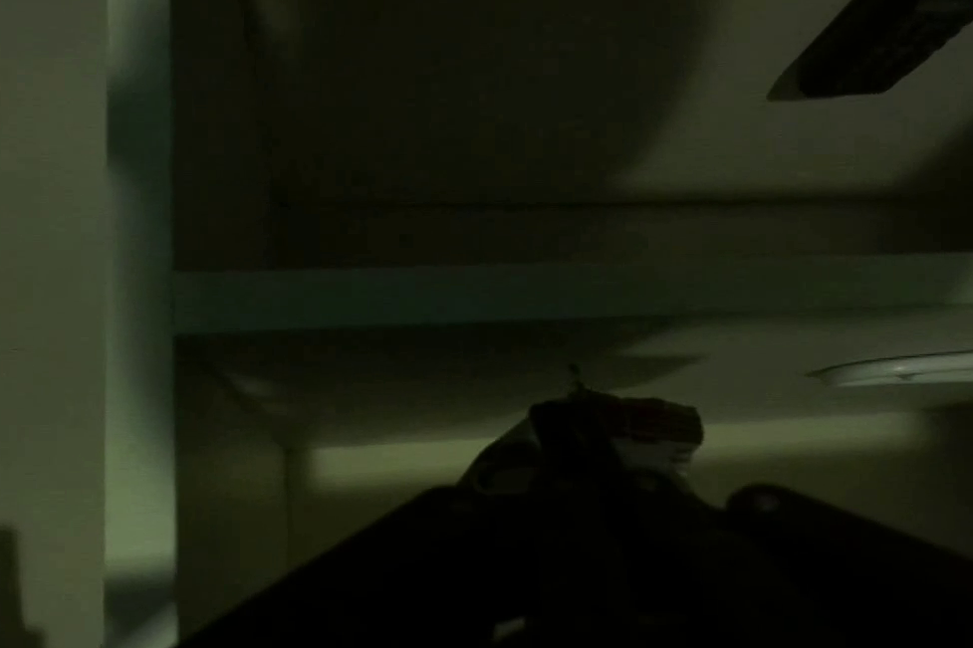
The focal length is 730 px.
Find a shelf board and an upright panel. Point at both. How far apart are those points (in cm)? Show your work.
Shelf board: at (591, 291), depth ≈ 15.9 cm
Upright panel: at (138, 413), depth ≈ 14.3 cm
Gap in the image plane ≈ 9.6 cm
Depth gap = 15.9 − 14.3 = 1.6 cm
Total distance = √(gap in the image plane² + depth gap²) = √(9.6² + 1.6²) = 9.7 cm
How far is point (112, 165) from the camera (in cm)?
15.1
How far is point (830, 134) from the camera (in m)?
0.504
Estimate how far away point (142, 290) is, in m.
0.148
